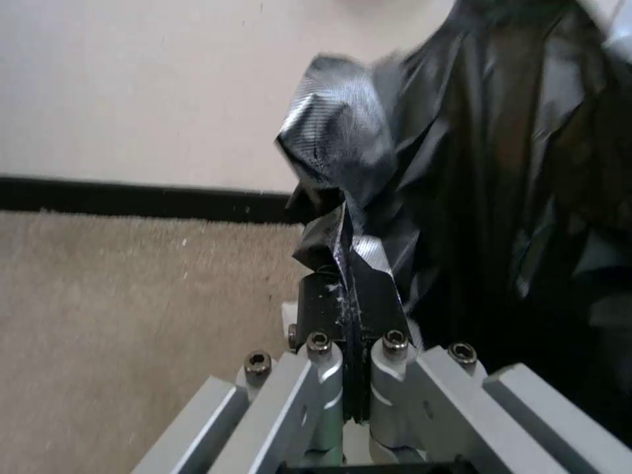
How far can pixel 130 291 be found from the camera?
48.2cm

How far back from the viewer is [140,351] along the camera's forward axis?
42.9cm

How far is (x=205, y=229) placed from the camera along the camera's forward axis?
0.593 m

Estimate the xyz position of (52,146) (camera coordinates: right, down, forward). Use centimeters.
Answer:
(-41.6, -11.2, 50.1)

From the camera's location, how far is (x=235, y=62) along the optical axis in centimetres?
48.9

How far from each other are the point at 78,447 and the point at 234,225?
0.343 meters

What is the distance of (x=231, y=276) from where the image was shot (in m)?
0.539

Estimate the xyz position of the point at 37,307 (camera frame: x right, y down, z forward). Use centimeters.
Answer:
(-38.4, 6.9, 43.9)

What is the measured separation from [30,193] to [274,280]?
16.41 inches

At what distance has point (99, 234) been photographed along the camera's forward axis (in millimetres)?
537

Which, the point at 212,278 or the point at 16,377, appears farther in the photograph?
the point at 212,278

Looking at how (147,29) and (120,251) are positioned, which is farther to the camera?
(120,251)

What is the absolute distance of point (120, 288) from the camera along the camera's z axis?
0.483 m

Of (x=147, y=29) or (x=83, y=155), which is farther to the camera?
(x=83, y=155)

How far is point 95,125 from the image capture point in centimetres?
49.8

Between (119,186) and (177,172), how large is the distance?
9.8cm

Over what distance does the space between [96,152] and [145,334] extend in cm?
24.9

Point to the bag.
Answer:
[461,165]
